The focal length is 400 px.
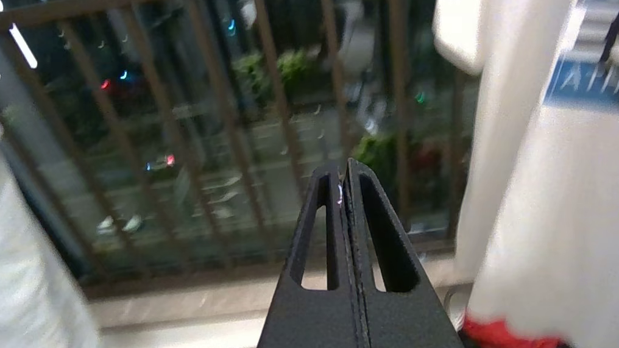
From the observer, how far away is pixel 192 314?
3.715ft

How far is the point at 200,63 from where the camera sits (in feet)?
2.801

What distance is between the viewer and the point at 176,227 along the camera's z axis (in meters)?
1.110

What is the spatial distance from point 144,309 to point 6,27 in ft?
2.638

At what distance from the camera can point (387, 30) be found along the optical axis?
82.3 cm

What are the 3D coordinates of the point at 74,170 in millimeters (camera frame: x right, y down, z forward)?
(-604, -8, 1006)

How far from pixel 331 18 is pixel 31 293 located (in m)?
0.722

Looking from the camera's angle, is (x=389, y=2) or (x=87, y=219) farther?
(x=87, y=219)

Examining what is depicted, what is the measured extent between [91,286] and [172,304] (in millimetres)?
278

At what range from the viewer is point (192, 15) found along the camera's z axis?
0.793 meters

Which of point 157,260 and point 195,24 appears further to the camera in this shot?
point 157,260

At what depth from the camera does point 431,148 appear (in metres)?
0.984

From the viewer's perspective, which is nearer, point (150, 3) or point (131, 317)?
point (150, 3)

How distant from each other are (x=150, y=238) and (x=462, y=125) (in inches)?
35.33

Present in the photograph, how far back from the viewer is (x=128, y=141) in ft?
3.128

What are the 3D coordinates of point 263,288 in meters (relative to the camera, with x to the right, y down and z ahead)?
(-0.136, 0.339, 1.156)

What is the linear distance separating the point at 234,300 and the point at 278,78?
2.149 feet

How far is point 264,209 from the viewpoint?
1.082m

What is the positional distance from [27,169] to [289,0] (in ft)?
2.583

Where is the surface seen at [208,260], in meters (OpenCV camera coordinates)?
(-0.305, 0.261, 1.181)

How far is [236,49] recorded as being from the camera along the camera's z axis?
0.839 m
